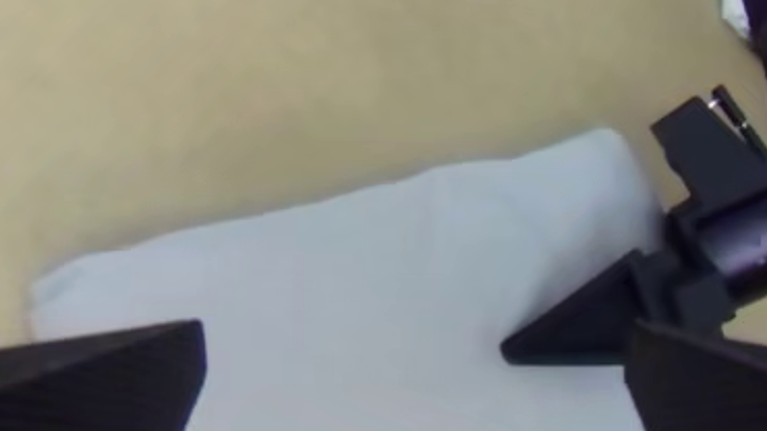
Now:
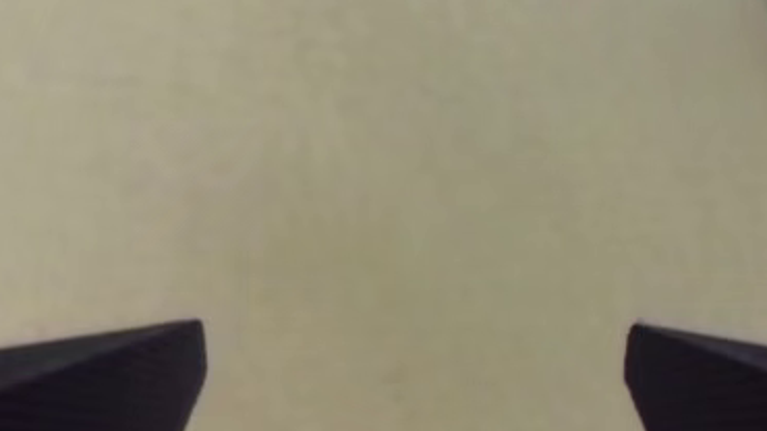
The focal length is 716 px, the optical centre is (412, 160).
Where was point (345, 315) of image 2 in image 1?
[206, 304]
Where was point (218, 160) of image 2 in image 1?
[73, 150]
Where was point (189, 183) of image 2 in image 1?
[45, 177]
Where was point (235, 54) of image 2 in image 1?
[90, 36]
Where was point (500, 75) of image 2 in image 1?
[376, 34]
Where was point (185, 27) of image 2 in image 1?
[40, 12]
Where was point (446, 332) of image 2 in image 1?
[314, 314]
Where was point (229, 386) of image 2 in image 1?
hidden
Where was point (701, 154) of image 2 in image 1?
[602, 105]
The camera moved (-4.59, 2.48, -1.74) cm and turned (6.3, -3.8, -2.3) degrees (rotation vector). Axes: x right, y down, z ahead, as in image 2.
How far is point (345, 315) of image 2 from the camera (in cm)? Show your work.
Same point in image 1: (206, 304)
Lens distortion: too large to triangulate
Estimated depth ≈ 33.3 cm
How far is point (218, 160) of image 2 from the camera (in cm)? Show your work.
Same point in image 1: (73, 150)
Lens distortion: too large to triangulate
Estimated depth ≈ 34.2 cm
